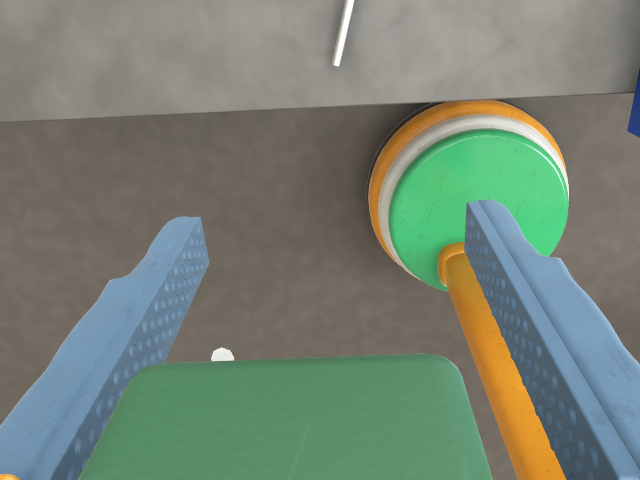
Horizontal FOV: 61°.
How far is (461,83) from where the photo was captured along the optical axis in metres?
0.42

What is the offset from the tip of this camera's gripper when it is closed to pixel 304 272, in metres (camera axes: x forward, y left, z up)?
(1.183, 0.043, -0.084)

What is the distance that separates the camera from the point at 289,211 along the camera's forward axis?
50.41 inches

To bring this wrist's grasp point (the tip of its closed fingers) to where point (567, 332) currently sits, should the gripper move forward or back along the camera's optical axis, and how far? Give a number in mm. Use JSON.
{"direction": "back", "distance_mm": 68}

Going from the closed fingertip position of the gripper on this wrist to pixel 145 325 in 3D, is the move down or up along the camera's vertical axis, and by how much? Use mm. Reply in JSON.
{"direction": "down", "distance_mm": 21}

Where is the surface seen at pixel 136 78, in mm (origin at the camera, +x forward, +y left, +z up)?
(421, 144, 126)

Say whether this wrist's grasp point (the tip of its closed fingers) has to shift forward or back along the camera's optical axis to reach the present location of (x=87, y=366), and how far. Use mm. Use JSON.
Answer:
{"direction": "back", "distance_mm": 66}

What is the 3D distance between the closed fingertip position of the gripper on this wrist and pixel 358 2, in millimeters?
284

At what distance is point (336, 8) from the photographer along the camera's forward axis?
0.40m

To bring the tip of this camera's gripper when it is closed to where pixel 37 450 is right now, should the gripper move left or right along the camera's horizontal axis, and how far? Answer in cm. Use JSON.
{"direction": "left", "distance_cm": 4.8}

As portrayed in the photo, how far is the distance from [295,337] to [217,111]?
107.1cm

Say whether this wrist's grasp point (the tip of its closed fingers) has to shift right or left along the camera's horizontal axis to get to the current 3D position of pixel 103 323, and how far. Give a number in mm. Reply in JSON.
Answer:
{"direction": "left", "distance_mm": 51}

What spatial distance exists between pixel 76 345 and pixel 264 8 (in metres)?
0.35

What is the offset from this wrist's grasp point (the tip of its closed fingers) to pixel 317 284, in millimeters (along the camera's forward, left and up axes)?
(1197, 10, -115)

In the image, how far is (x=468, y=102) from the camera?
1.07 metres

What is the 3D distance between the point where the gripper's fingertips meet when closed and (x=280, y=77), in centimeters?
28.1

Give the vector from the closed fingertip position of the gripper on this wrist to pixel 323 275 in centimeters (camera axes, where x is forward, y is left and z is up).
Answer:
(118.6, -0.5, -9.1)

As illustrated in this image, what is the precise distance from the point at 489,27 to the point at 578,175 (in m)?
0.95

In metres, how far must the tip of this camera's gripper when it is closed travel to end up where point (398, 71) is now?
0.28

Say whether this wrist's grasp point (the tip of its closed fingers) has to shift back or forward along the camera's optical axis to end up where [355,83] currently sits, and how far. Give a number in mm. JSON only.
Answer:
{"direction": "forward", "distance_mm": 250}
